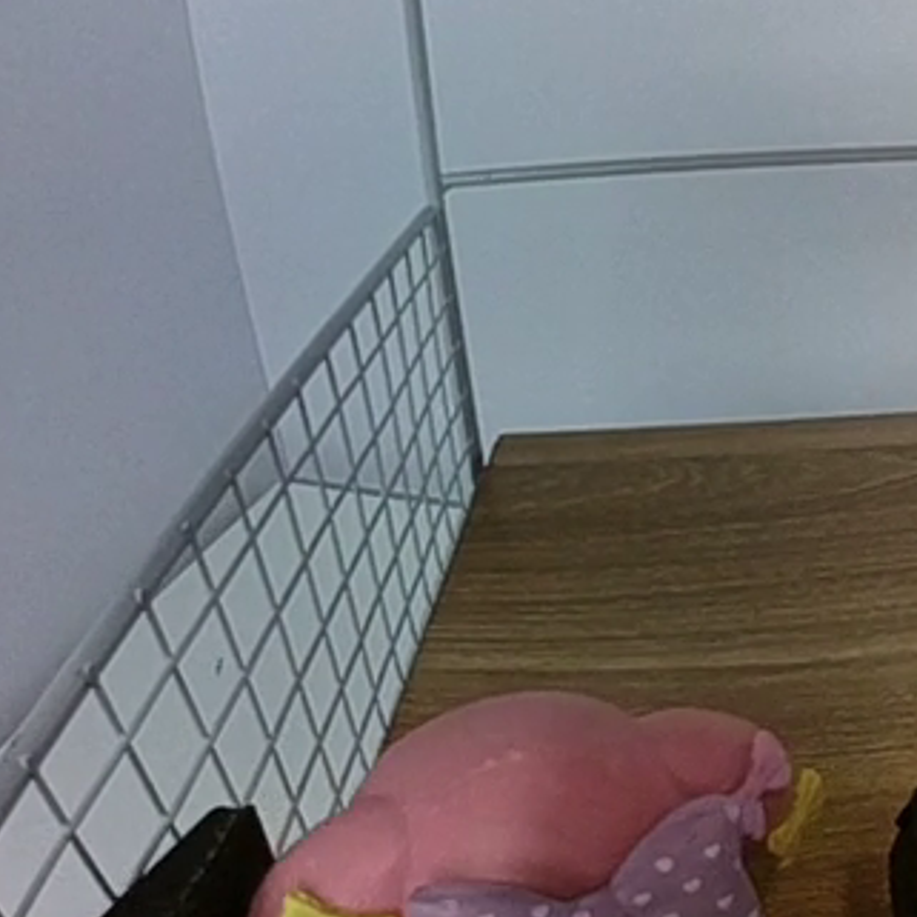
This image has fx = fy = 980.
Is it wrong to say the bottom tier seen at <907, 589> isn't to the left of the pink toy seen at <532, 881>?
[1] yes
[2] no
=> [2]
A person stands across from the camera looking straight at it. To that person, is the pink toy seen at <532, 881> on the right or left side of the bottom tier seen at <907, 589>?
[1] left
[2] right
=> [2]
